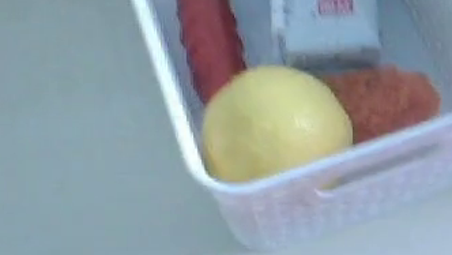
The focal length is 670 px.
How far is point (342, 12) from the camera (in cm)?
31.4
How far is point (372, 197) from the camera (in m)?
0.299
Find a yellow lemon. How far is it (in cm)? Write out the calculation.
Position in the image: (274, 120)
Edge pixels: (204, 140), (335, 97)
Apparent size = sqrt((335 - 204)^2 + (140 - 97)^2) = 138 px
Real size ≈ 5.9 cm
Distance = focal length * real size / apparent size = 670 * 5.9 / 138 = 28.6 cm
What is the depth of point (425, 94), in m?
0.313
